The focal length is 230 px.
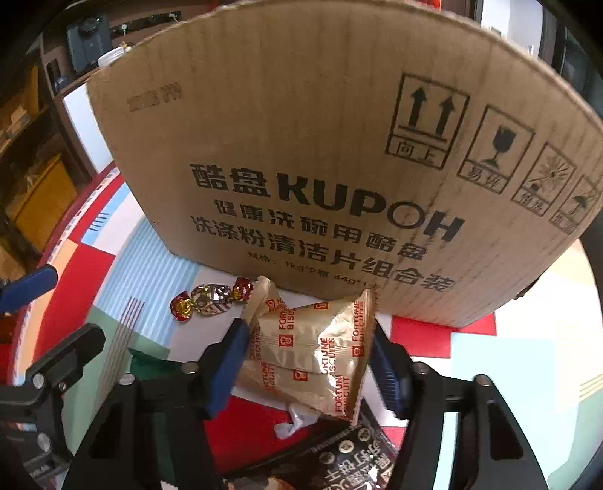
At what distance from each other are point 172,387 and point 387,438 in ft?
0.375

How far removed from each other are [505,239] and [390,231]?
4.6cm

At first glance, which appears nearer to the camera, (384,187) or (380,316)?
(384,187)

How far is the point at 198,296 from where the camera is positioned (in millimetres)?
137

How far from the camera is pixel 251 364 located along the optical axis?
102 mm

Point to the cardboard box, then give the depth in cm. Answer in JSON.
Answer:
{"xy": [301, 150], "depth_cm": 6.2}

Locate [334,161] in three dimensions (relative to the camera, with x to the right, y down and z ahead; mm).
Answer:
(8, -28, 63)

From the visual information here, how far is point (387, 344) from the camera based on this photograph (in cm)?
8.9

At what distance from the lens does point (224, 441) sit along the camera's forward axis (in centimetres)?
10.2

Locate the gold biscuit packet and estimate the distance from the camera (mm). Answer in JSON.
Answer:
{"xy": [312, 354], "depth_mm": 95}

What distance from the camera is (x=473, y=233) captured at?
65 mm

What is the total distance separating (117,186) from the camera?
9.57 inches

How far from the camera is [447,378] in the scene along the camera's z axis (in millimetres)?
68

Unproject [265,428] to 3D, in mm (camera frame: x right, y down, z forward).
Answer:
(-23, 98, 108)

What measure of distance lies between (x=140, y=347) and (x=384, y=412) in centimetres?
17.2

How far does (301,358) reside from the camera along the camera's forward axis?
9.5 centimetres

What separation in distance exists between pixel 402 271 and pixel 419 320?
0.060 meters

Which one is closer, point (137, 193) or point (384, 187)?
point (384, 187)
